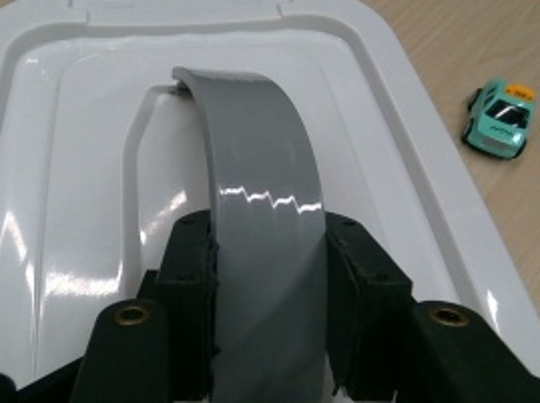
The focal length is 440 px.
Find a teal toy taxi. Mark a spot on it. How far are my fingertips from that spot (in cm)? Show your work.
Where the fingertips would meet: pixel (264, 255), depth ≈ 11.4 cm
Teal toy taxi: pixel (502, 115), depth ≈ 31.4 cm
Ahead = object depth − fingertip depth = 31.4 − 11.4 = 20.0 cm
Right of the fingertips ≈ 19.0 cm
Down from the fingertips ≈ -8.9 cm
Distance = √(ahead² + right² + down²) = √(20.0² + 19.0² + (-8.9)²) = 29.0 cm
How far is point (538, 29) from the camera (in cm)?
40.6
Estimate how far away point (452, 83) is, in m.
0.36
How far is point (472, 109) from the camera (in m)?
0.34
